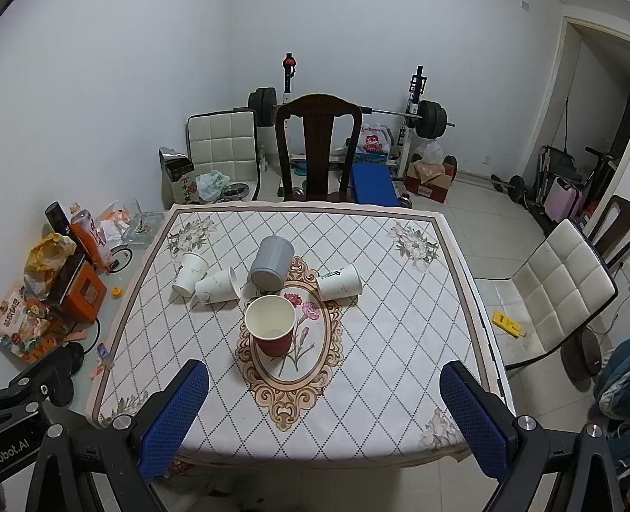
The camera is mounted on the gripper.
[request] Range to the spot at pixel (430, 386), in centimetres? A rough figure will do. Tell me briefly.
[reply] From the viewpoint of this photo, the spot at pixel (430, 386) is 46 cm away.
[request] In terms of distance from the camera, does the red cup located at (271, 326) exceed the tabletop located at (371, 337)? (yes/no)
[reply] No.
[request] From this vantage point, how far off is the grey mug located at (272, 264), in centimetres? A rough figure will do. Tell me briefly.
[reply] In camera coordinates, the grey mug located at (272, 264) has a depth of 58 cm.
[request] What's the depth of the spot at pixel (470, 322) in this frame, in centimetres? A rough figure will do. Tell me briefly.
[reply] The range from the camera to the spot at pixel (470, 322) is 57 cm.
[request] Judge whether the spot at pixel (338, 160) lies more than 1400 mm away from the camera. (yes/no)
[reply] Yes.
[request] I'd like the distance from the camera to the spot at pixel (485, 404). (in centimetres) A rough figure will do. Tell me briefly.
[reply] The spot at pixel (485, 404) appears at a camera distance of 7 cm.
